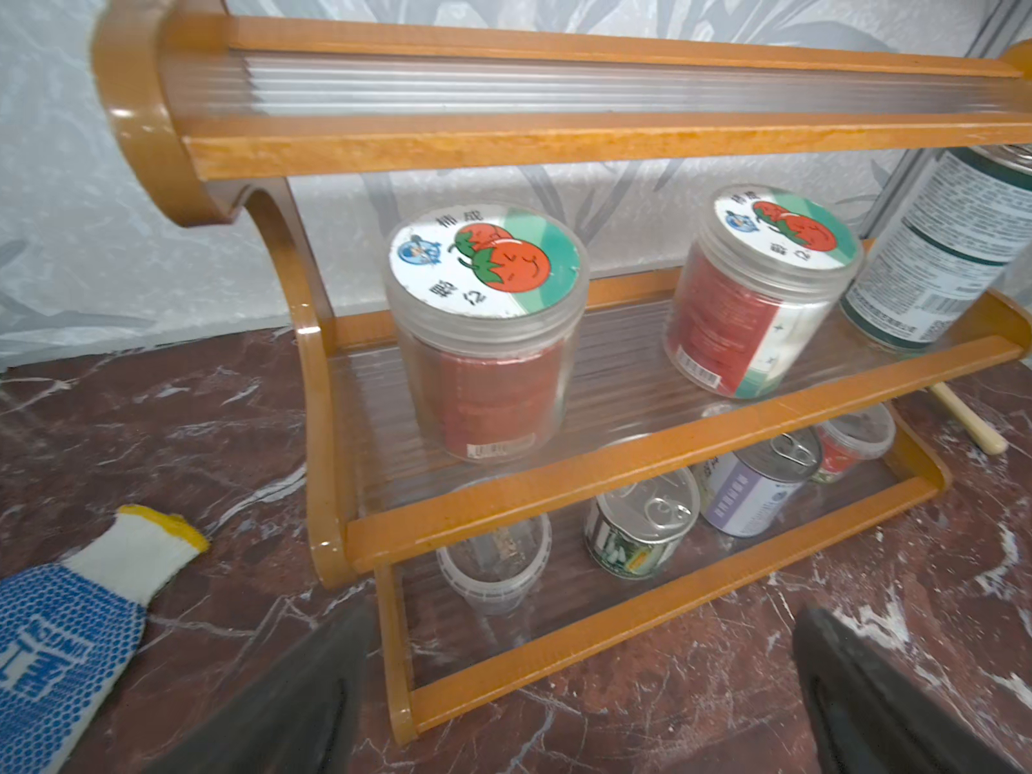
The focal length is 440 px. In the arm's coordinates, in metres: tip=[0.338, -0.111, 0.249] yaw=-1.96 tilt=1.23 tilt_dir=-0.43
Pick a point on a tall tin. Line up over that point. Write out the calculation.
Tall tin: at (994, 191)
Going straight down, the gripper lands at: (528, 757)
Offset right in the picture ≈ 0.231 m
Offset up in the picture ≈ 0.211 m
Picture right, in the arm's axes = (cos(yaw), sin(yaw)) = (cos(-1.96), sin(-1.96)) = (-0.379, -0.925)
Picture up, in the arm's axes = (-sin(yaw), cos(yaw)) = (0.925, -0.379)
Move = offset right × picture right + offset up × picture up = 0.231 × (-0.379, -0.925) + 0.211 × (0.925, -0.379) = (0.108, -0.294) m
Target = tip + move = (0.338, -0.111) + (0.108, -0.294) = (0.446, -0.405) m
Length of the move = √(0.108² + (-0.294)²) = 0.313 m
Lined up before the move (within 0.02 m)? 0.313 ≥ 0.02, so no
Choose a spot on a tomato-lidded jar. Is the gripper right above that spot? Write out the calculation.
Tomato-lidded jar: at (775, 256)
Going straight down, the gripper lands at: (528, 757)
Offset right in the picture ≈ 0.094 m
Offset up in the picture ≈ 0.154 m
Picture right, in the arm's axes = (cos(yaw), sin(yaw)) = (cos(-1.96), sin(-1.96)) = (-0.379, -0.925)
Picture up, in the arm's axes = (-sin(yaw), cos(yaw)) = (0.925, -0.379)
Move = offset right × picture right + offset up × picture up = 0.094 × (-0.379, -0.925) + 0.154 × (0.925, -0.379) = (0.107, -0.145) m
Target = tip + move = (0.338, -0.111) + (0.107, -0.145) = (0.445, -0.256) m
Length of the move = √(0.107² + (-0.145)²) = 0.180 m
Lined up (within 0.02 m)? 0.180 ≥ 0.02, so no
